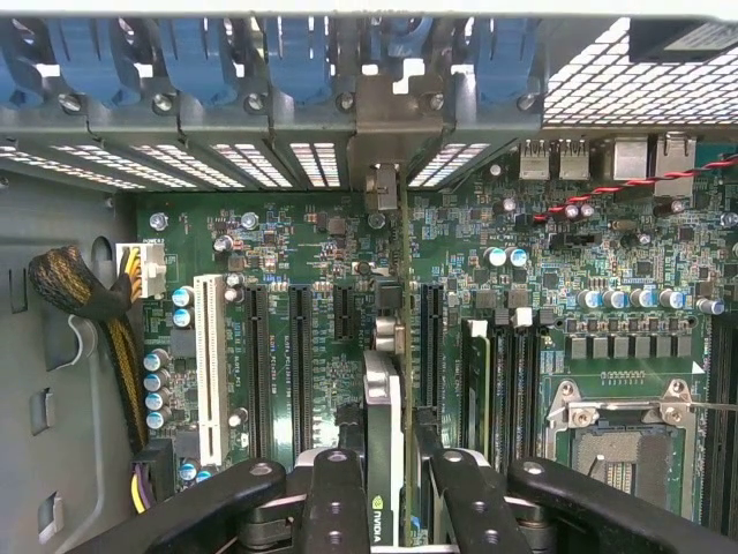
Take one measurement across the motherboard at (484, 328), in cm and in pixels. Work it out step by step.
Real size: about 27.5 cm
Edge pixels: (143, 308), (710, 342)
Size in pixels = sqrt((710 - 143)^2 + (342 - 308)^2) = 568 px
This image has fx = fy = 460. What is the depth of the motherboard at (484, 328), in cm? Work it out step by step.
Depth = focal length * real size / size in pixels = 460 * 27.5 / 568 = 22.3 cm
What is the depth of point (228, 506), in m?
0.086
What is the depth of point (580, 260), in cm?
21.7
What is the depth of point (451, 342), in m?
0.217
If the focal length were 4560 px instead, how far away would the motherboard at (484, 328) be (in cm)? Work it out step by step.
Depth = focal length * real size / size in pixels = 4560 * 27.5 / 568 = 220.8 cm
